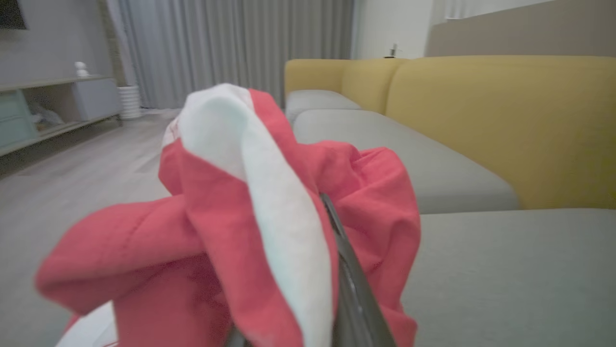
How far back from the lens is the spot at pixel (551, 199)? Measure in mm. Roughly is fine. Reply in plain English.
Answer: The camera is 597 millimetres from the spot at pixel (551, 199).
From the camera, how far is the spot at pixel (130, 75)? Measure in mm. Roughly is fine. Reply in plain English.
Answer: 2982 millimetres.
What distance is the spot at pixel (446, 277) from the camera at? Measure in mm. Roughly is fine. Reply in plain English.
Answer: About 290 millimetres.
which is nearer, the spot at pixel (543, 233) or the spot at pixel (539, 210)
Reply in plain English.
Answer: The spot at pixel (543, 233) is in front.
How much is the distance from the spot at pixel (446, 277) to the spot at pixel (551, 199)? Measure in mm. Roughly is fine. Reply in plain English.
Answer: roughly 570 millimetres
What distance is the spot at pixel (129, 31) from the camera at? Measure in mm. Roughly is fine. Reply in plain English.
Answer: Looks like 2910 millimetres.
